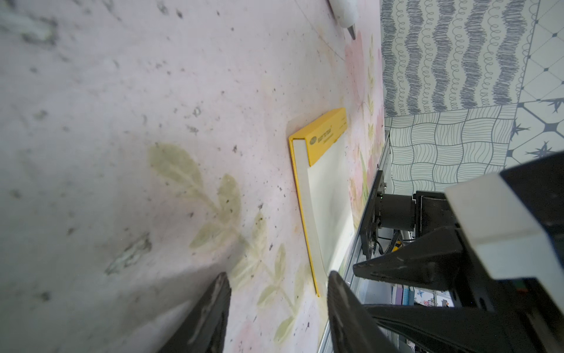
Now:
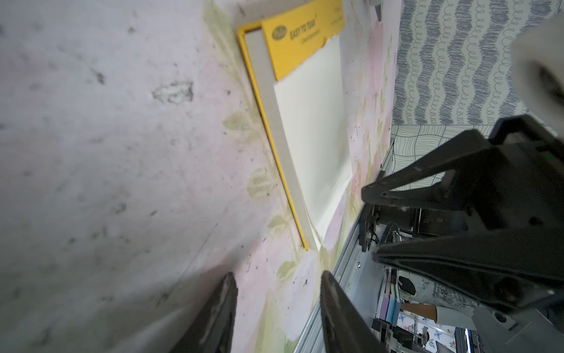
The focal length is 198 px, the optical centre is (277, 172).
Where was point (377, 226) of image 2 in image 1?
[379, 230]
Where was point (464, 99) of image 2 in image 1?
[456, 84]
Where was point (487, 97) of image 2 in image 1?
[478, 79]
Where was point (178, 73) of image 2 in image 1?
[134, 237]
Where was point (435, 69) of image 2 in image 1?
[422, 57]
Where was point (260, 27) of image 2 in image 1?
moved
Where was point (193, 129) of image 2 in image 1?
[159, 274]
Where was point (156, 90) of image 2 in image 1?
[112, 268]
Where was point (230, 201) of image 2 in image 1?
hidden
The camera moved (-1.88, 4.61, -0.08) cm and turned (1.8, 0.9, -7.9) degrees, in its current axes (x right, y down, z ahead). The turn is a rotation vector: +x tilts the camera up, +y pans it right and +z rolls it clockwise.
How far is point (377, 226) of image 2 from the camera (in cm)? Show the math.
Match in image 1: (379, 230)
Lens distortion: small
Corrected for the turn = (379, 230) rotated by (-1.8, -0.9, 7.9) degrees = (367, 250)
Shift in y = 250 - 226 = 24 px
Pixels from centre = 250 - 172 = 78 px
Depth = (focal length · move down - pixels from centre · move ahead) / shift = (198 · 4.61 - 78 · (-0.08)) / 24 = (912.78 - (-6.24)) / 24 = 919.02 / 24 = 38.3 cm
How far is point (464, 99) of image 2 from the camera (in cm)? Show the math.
Match in image 1: (456, 84)
Lens distortion: small, but non-square pixels can throw off triangulation
Depth ≈ 49.9 cm
